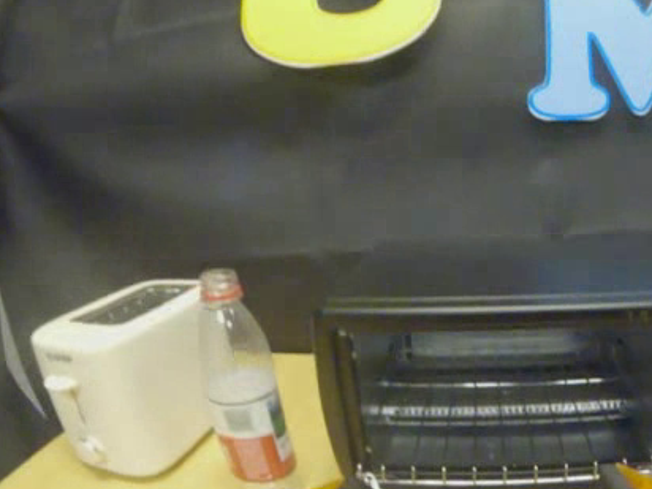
Work out how far the point at (336,235) is from the camera's viewpoint. (in m) Roughly is fine. That's 0.74 meters.
farther from camera: the point at (630,185) or the point at (456,473)? The point at (630,185), by depth.
Which one is more in the foreground, the point at (334,113) or the point at (64,307)? The point at (334,113) sits closer.
Distance of the point at (331,78) from the lens (m)? Roughly is fine. I'd say 0.69 meters.
Looking at this photo, what's the depth of the point at (322,277) (m)? Roughly is fine. Estimated at 0.76 meters.
